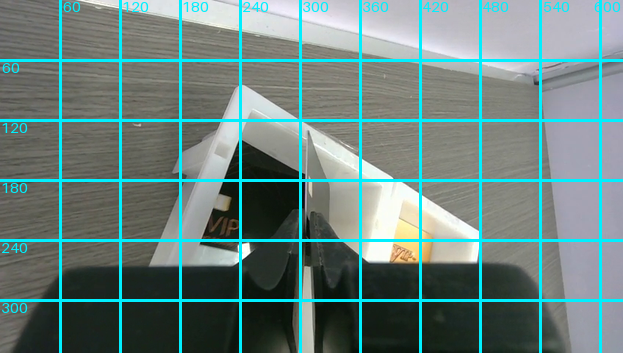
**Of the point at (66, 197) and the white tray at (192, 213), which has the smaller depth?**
the white tray at (192, 213)

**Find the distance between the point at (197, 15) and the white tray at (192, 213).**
15.8 centimeters

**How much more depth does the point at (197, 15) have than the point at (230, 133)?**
7.2 centimeters

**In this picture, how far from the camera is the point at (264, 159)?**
20.3 centimeters

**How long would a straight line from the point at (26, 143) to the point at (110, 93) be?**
5.0 centimeters

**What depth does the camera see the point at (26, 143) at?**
16.7 centimeters

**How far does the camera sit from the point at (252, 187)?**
19.8 centimeters

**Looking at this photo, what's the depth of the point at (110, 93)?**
19.0 centimeters

